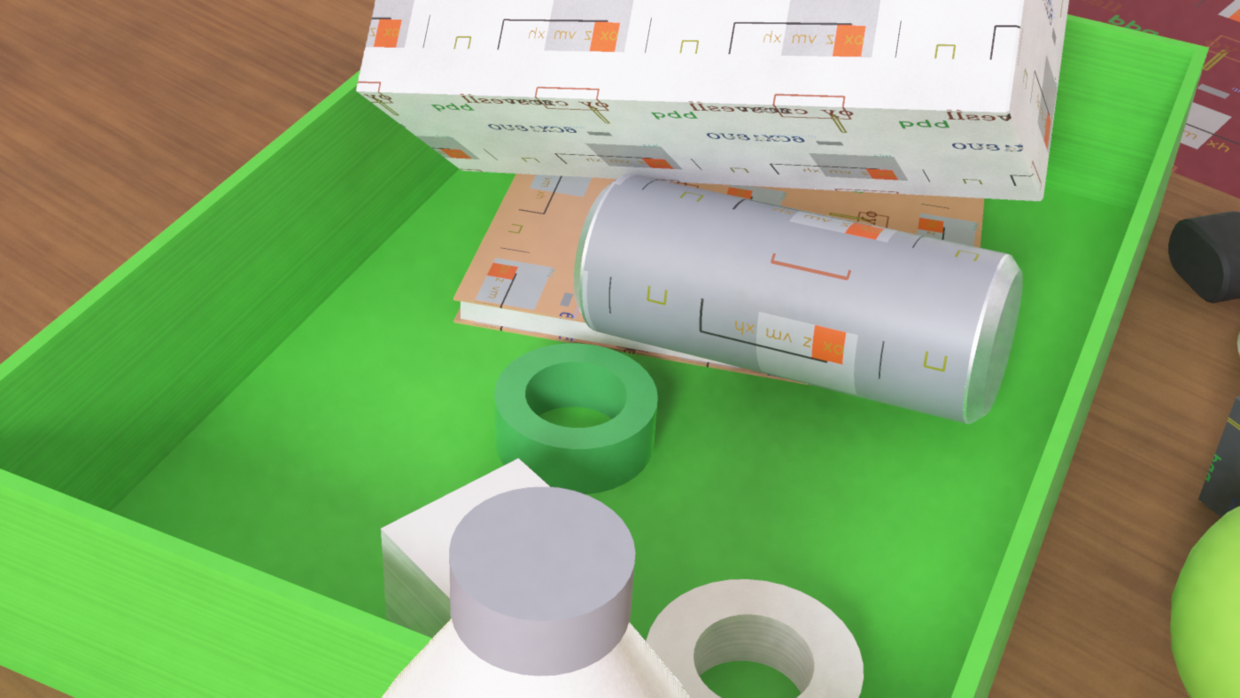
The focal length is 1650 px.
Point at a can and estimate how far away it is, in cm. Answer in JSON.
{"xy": [800, 295], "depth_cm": 49.5}
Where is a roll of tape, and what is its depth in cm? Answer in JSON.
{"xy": [578, 387], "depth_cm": 53.4}
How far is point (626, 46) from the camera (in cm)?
47.7
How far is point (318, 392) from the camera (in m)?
0.539
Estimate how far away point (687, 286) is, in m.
0.508
